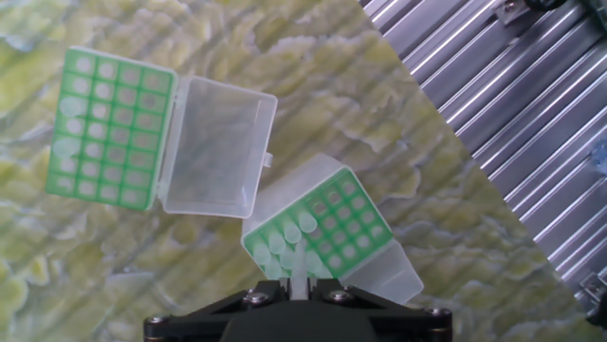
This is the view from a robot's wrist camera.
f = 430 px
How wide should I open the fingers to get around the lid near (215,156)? Around 10.3 centimetres across.
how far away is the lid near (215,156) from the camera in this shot About 51.0 centimetres from the camera.
